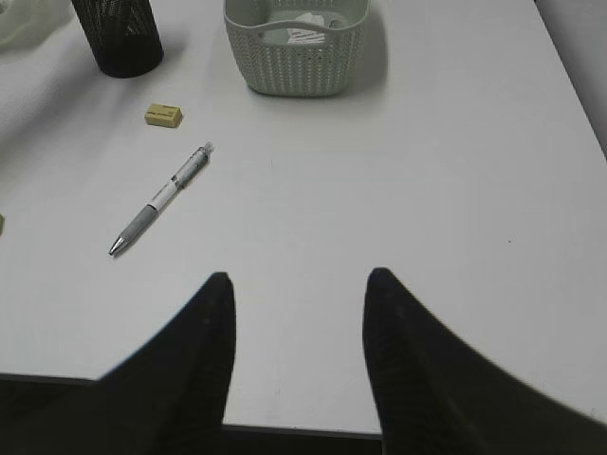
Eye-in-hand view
Query: If this photo were cut into a left photo and a right photo, which one, right or left, would the eraser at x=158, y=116 mostly fit into?
Result: left
Query: The eraser never gets reached by a sideways scan starting at the image centre if the scan goes which way, left or right?
Result: right
